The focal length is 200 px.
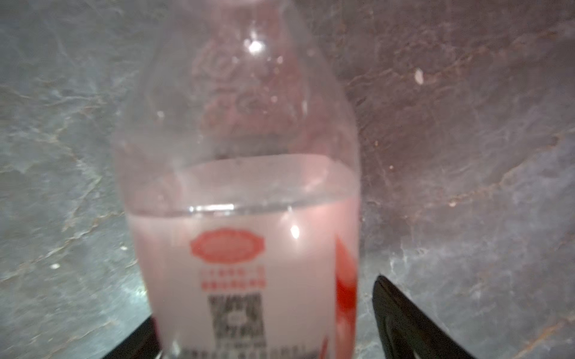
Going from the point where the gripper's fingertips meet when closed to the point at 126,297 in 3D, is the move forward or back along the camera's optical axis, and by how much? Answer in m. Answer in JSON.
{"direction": "forward", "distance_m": 0.019}

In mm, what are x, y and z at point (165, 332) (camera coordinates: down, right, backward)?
(51, -41, -70)

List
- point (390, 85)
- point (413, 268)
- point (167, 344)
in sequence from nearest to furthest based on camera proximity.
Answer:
point (167, 344), point (390, 85), point (413, 268)

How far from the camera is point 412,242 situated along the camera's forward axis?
0.367ft

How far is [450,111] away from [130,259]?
176 mm

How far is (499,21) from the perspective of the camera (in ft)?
0.288

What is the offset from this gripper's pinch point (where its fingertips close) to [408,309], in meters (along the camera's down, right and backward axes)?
(-0.006, 0.044, 0.024)

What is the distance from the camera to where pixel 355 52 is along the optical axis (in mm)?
88

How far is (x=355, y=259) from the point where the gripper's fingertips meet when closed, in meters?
0.044

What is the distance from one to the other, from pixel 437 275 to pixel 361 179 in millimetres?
75

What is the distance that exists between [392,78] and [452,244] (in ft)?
0.304

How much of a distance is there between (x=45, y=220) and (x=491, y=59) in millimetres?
224

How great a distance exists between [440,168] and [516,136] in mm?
39

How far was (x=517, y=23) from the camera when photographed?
8.8cm

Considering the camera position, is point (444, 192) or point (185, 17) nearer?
point (185, 17)

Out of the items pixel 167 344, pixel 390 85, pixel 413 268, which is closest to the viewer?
pixel 167 344

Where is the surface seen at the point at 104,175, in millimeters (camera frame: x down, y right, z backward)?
(1, -86, -97)

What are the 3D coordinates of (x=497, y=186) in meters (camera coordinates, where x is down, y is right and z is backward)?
(0.006, 0.113, -0.106)

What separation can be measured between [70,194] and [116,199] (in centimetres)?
2.1

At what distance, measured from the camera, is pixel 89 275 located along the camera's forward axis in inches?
4.29

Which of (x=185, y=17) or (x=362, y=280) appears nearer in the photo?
(x=185, y=17)

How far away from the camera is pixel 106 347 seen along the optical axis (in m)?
0.121

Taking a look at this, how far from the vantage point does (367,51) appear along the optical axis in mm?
88

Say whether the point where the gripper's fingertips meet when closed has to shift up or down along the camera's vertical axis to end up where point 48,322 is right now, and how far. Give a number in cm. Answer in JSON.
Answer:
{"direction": "down", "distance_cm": 2.9}

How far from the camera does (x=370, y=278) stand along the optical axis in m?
0.116

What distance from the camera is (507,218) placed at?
11.1cm

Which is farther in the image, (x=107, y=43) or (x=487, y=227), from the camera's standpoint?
(x=487, y=227)
